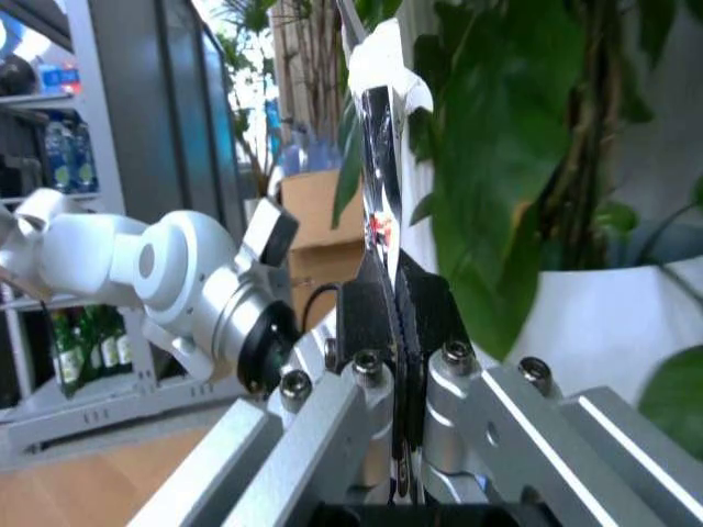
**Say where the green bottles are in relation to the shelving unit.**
on its lower shelf

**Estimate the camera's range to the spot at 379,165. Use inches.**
About 5.1in.

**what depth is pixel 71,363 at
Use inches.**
About 50.1in.

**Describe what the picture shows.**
A robot gripper holds a shiny, crumpled item upright, with a white robot arm, shelves of bottles, cardboard and large leafy plants behind it.

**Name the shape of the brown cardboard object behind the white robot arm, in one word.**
rectangular

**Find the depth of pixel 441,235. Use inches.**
About 17.9in.

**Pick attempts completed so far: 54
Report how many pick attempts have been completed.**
54 pick attempts have been completed.

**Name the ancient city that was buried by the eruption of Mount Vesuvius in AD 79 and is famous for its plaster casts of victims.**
Pompeii

